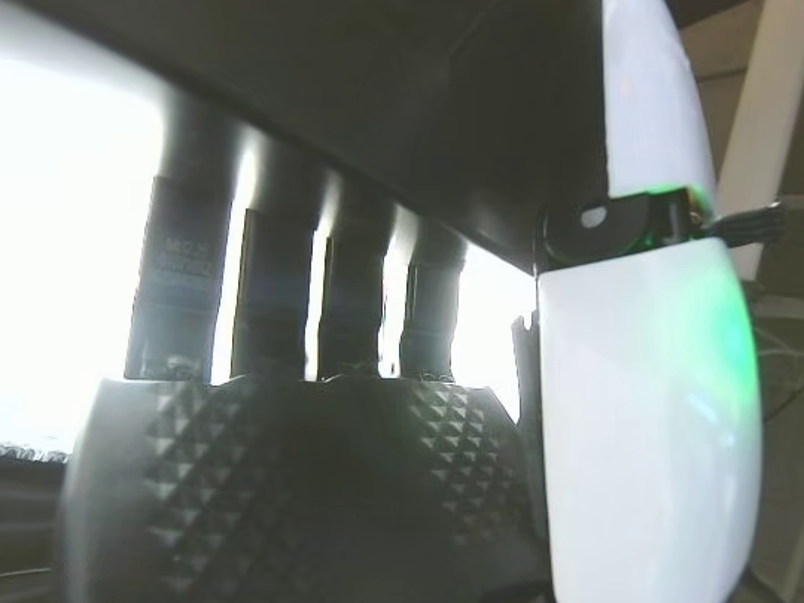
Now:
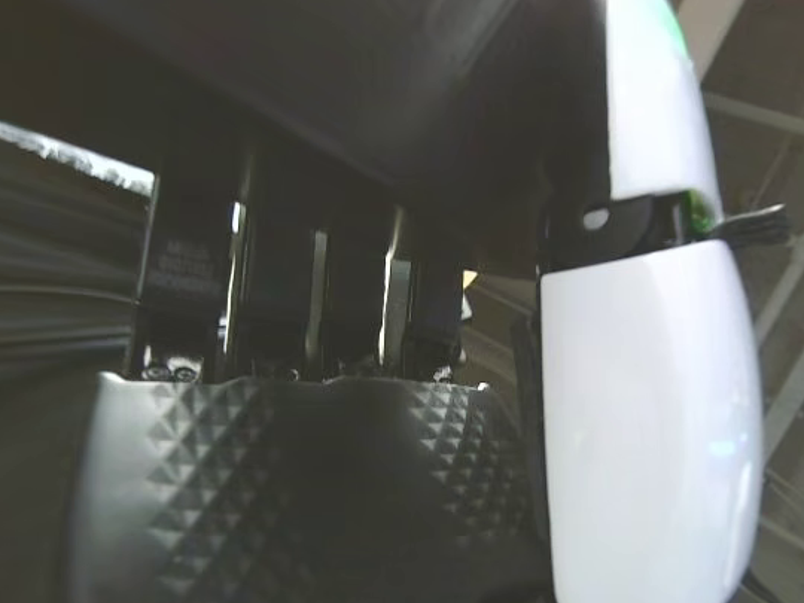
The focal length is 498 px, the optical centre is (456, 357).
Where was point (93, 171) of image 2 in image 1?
[32, 457]
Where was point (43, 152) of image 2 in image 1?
out of view
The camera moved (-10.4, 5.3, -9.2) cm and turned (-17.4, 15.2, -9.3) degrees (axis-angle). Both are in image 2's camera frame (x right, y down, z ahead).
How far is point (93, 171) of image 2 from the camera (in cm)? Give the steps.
Match in image 1: (32, 457)
Lens distortion: too large to triangulate
Estimated depth ≈ 31.5 cm
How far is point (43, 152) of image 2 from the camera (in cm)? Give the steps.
Match in image 1: out of view, so can't triangulate
Estimated depth ≈ 29.3 cm
